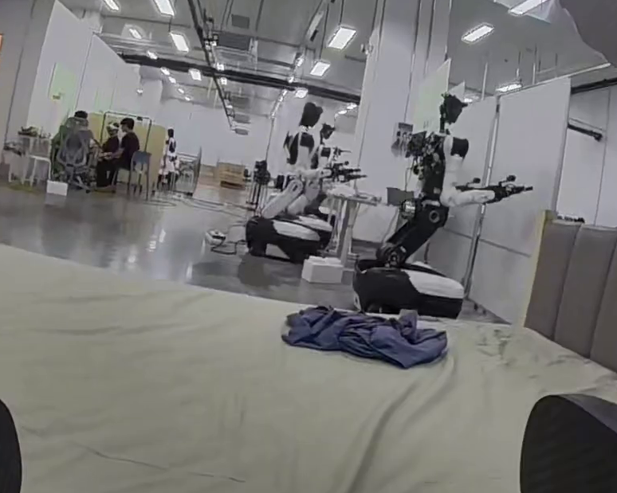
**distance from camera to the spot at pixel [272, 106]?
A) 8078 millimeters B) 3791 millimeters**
A) 8078 millimeters

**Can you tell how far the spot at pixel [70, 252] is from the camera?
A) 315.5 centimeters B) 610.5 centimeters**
A) 315.5 centimeters

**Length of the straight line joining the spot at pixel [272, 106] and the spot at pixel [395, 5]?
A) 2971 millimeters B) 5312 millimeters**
A) 2971 millimeters

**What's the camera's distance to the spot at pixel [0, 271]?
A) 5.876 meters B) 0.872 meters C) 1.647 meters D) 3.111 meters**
B) 0.872 meters

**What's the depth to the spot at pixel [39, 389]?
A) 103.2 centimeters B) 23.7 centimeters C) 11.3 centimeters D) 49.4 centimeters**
D) 49.4 centimeters

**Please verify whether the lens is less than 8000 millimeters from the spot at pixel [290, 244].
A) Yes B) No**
A) Yes

